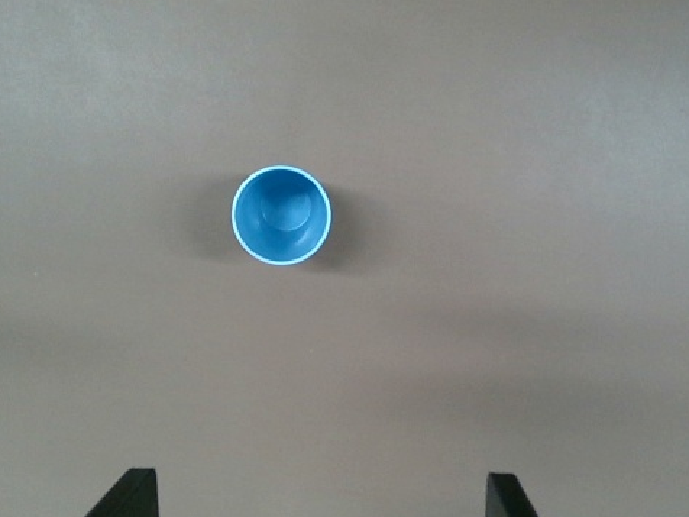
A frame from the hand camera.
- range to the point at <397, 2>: 0.526 m
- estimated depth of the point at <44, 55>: 0.524 m
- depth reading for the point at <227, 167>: 0.546 m
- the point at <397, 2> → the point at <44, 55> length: 0.327 m
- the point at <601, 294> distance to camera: 0.576 m
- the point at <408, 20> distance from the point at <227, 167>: 0.219 m
